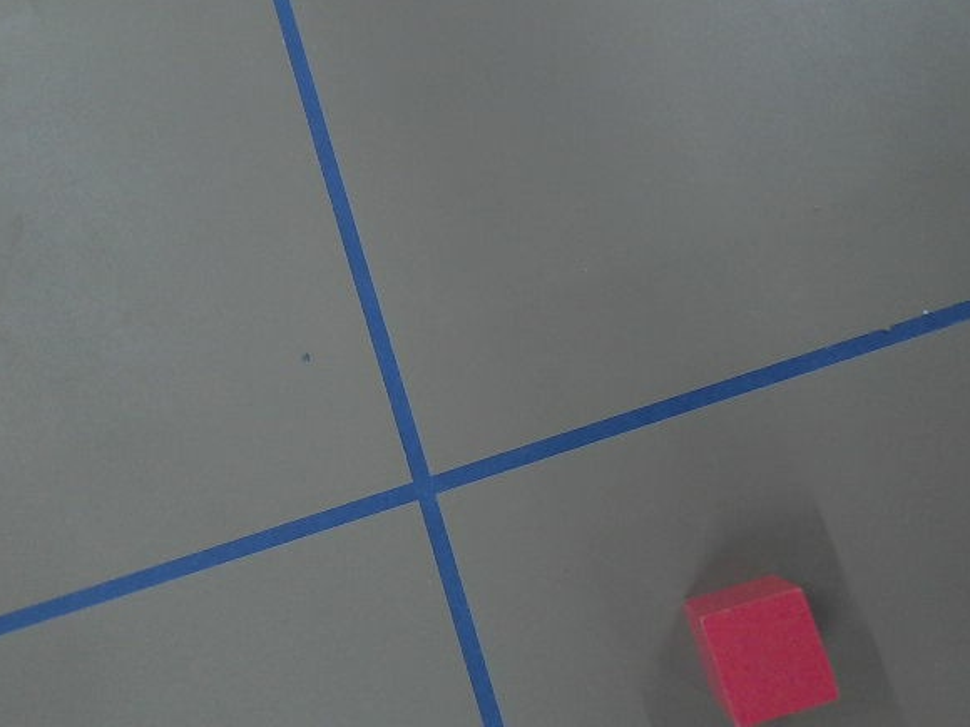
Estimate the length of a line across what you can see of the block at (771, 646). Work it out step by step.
Actual size ≈ 5.4 cm
Edge pixels: (706, 668), (817, 631)
Size in the image = √((817 - 706)² + (668 - 631)²) = 117 px
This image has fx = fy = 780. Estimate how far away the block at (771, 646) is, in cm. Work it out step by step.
Distance = focal length · actual size / size in the image = 780 · 5.4 / 117 = 36.0 cm
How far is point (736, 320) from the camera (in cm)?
43.4
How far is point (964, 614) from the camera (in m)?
0.399
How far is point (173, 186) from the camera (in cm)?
47.2
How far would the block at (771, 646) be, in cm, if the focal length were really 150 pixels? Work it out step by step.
Distance = focal length · actual size / size in the image = 150 · 5.4 / 117 = 6.9 cm
